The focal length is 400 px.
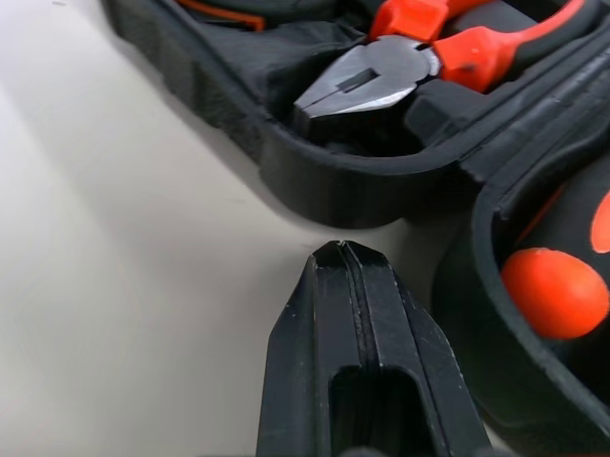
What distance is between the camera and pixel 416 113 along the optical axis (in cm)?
9.8

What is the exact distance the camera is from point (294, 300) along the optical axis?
0.072 meters

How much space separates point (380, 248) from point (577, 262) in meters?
0.045

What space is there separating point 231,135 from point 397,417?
0.258 feet

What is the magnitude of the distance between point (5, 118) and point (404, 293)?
0.113 metres

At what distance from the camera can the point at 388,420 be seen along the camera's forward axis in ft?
0.199

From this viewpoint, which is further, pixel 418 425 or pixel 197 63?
pixel 197 63

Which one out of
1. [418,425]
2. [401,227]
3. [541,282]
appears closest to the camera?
[418,425]

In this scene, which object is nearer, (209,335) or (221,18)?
(209,335)

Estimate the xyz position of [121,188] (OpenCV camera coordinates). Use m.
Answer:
(-0.047, -0.010, 0.102)

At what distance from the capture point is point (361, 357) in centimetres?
5.8

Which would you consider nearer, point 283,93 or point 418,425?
point 418,425

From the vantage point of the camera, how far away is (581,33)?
12.4 cm

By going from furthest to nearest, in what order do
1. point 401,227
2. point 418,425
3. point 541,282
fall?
point 401,227 → point 541,282 → point 418,425

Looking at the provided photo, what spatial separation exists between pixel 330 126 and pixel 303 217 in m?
0.026

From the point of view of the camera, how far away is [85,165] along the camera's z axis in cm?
10.4

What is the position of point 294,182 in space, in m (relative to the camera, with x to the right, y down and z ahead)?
(-0.002, -0.010, 0.090)

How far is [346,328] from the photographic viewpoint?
6.2 centimetres

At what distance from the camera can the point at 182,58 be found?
0.332ft

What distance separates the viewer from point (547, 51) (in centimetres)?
11.8

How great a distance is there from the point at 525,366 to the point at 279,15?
0.109 metres

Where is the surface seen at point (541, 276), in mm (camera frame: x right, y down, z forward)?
(50, 10, 83)

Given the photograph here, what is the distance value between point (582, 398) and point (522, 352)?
1.1 cm
